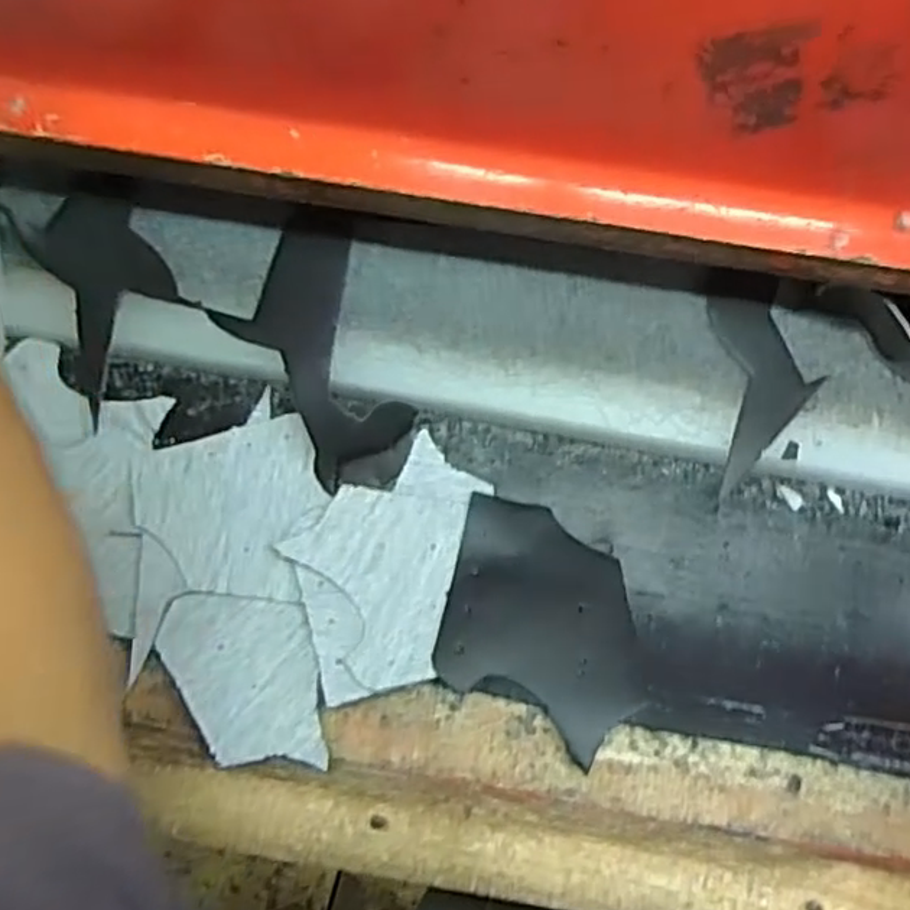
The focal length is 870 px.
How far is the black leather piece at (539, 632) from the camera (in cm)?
45.6
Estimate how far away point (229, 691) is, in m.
0.434
